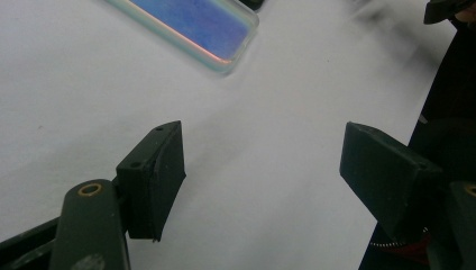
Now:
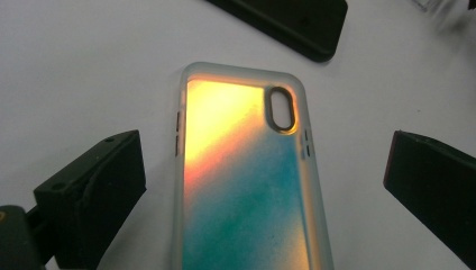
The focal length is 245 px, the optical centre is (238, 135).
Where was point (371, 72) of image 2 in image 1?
[293, 27]
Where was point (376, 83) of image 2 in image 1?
[296, 35]
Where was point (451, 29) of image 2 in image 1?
[367, 14]
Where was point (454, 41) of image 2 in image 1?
[367, 22]
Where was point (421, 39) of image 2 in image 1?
[341, 15]
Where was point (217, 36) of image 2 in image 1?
out of view
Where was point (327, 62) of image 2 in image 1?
[256, 11]
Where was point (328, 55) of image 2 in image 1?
[256, 4]
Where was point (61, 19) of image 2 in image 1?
out of view
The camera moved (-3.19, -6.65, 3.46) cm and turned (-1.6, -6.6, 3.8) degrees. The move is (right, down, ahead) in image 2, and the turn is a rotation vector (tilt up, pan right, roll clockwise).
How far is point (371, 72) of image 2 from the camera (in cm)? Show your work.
Match in image 1: (293, 27)
Lens distortion: small
With the camera's turn undone = (293, 27) rotated by (1.6, 6.6, -3.8) degrees = (317, 11)
Shift in y = 11 − 72 = -61 px
Pixels from centre = 11 − 135 = -124 px
Depth = (focal length × move down − pixels from centre × move ahead) / shift = (245 × (-6.65) − (-124) × 3.46) / (-61) = (-1629.25 − (-429.04)) / (-61) = -1200.21 / (-61) = 19.7 cm
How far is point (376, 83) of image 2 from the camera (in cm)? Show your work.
Match in image 1: (296, 35)
Lens distortion: small
With the camera's turn undone = (296, 35) rotated by (1.6, 6.6, -3.8) degrees = (320, 19)
Shift in y = 19 − 83 = -64 px
Pixels from centre = 19 − 135 = -116 px
Depth = (focal length × move down − pixels from centre × move ahead) / shift = (245 × (-6.65) − (-116) × 3.46) / (-64) = (-1629.25 − (-401.36)) / (-64) = -1227.89 / (-64) = 19.2 cm
